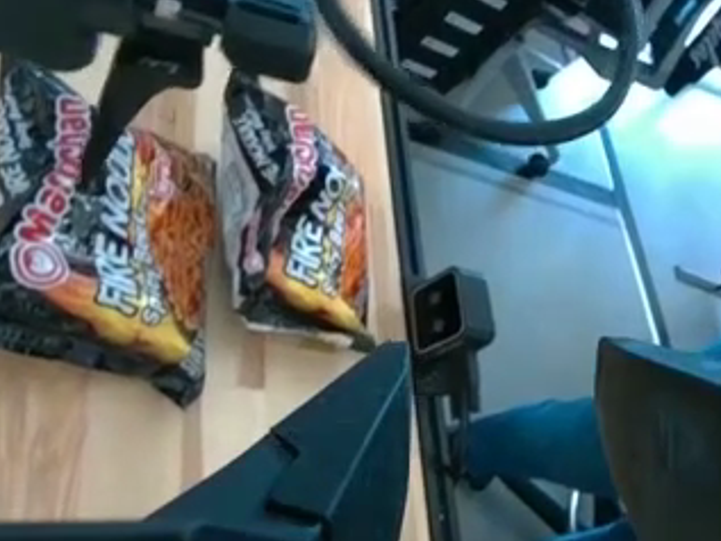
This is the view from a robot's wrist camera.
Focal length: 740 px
From the lens, point column 87, row 358 is about 34.2 cm away.
In camera coordinates, point column 706, row 235 has a depth of 286.4 cm.
From the viewpoint of this photo, point column 628, row 496 is 9.1 cm away.
Along the camera's viewing axis, point column 358, row 7 is 61.0 cm out.
Judging by eye, point column 187, row 503 is 6.3 cm from the camera.
